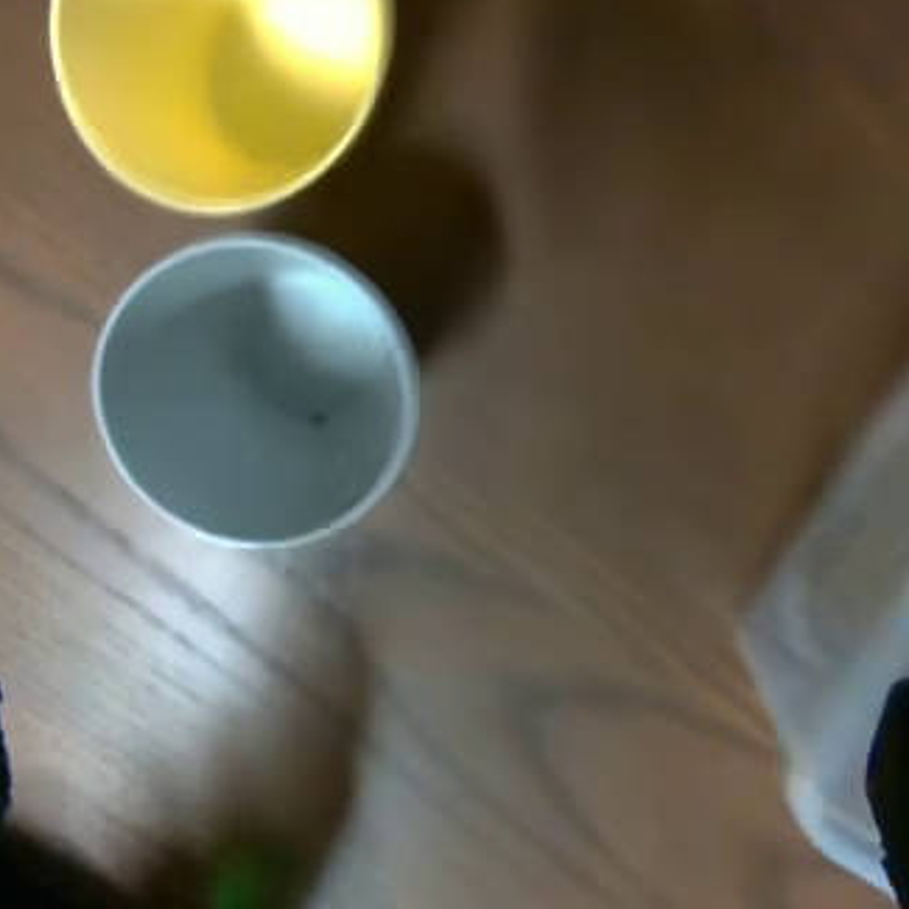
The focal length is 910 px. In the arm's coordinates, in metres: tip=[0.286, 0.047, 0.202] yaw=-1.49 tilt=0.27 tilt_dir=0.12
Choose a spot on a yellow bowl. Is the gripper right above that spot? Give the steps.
Yellow bowl: at (225, 4)
Going straight down, the gripper lands at: (429, 393)
Offset right in the image: about -0.063 m
Offset up in the image: about 0.118 m
Image right, in the arm's axes = (cos(yaw), sin(yaw)) = (cos(-1.49), sin(-1.49)) = (0.081, -0.997)
Image up, in the arm's axes = (-sin(yaw), cos(yaw)) = (0.997, 0.081)
Move = offset right * image right + offset up * image up = -0.063 * (0.081, -0.997) + 0.118 * (0.997, 0.081) = (0.113, 0.072) m
Target = tip + move = (0.286, 0.047) + (0.113, 0.072) = (0.399, 0.119) m
Distance to move = sqrt(0.113^2 + 0.072^2) = 0.134 m
Lined up (within 0.02 m)? 0.134 >= 0.02, so no
